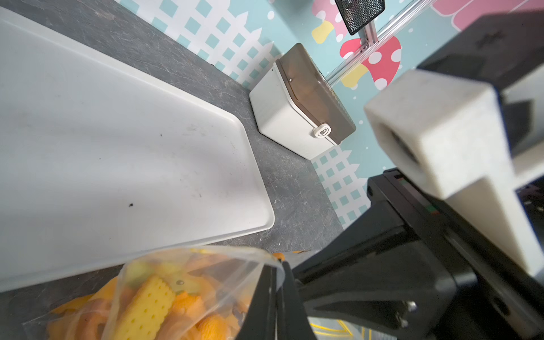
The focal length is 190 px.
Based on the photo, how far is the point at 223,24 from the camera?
514mm

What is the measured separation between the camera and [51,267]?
5.81 inches

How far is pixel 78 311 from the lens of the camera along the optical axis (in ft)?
0.450

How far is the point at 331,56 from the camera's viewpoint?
2.497 feet

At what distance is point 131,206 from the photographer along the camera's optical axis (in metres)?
0.210

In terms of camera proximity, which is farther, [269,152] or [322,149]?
[322,149]

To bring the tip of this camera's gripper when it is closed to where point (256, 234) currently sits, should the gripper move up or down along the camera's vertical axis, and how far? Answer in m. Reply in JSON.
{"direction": "down", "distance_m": 0.067}

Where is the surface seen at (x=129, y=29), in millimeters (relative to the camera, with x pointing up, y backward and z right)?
(235, -353, -270)

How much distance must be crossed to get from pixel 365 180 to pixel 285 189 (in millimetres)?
372

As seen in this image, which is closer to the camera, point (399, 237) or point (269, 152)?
point (399, 237)

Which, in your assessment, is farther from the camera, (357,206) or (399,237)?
(357,206)

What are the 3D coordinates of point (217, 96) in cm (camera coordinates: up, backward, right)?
(16.3, -48.1, -14.5)

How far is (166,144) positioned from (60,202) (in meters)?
0.135

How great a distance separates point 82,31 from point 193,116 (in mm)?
180

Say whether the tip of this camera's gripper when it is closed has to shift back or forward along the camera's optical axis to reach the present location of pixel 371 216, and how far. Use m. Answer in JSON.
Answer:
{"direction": "forward", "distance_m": 0.022}

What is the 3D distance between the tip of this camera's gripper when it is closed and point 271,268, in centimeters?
1.2

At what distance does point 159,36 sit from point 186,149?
0.284m

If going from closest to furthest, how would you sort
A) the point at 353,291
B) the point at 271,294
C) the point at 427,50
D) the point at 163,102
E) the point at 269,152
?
the point at 271,294
the point at 353,291
the point at 163,102
the point at 269,152
the point at 427,50

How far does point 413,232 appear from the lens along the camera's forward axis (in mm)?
99

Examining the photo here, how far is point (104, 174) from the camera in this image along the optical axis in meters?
0.205

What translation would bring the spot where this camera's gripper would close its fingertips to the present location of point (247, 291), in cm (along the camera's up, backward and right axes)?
(-2.0, -1.8, -1.6)

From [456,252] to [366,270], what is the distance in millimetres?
40

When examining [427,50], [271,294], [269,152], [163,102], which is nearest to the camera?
[271,294]

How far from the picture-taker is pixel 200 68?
0.487 metres

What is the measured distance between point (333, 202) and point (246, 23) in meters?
0.653

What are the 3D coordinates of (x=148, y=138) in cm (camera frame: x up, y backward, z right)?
(3.4, -26.7, -17.7)

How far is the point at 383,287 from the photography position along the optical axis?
0.089 m
